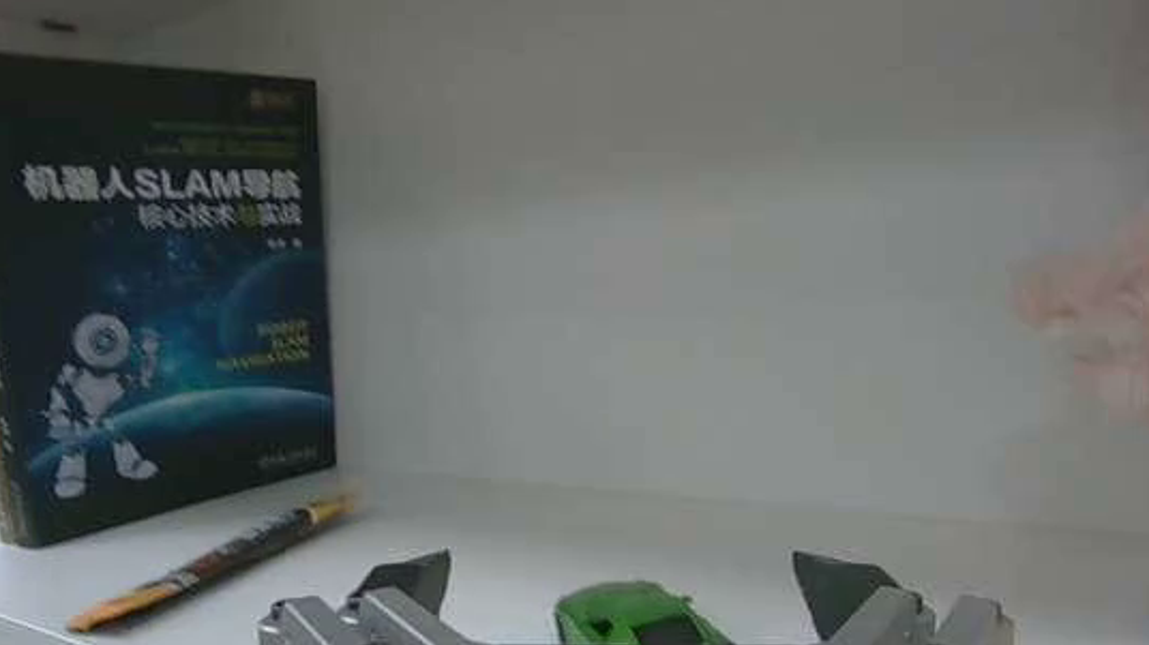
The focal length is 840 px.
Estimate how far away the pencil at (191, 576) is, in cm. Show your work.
Real size ~ 14.2 cm
Opposite edges: (78, 633), (351, 498)
Apparent size = sqrt((351 - 78)**2 + (633 - 498)**2) = 305 px
Depth = focal length * real size / apparent size = 840 * 14.2 / 305 = 39.1 cm
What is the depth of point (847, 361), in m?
0.38
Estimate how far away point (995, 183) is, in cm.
33.3
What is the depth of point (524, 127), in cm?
45.2
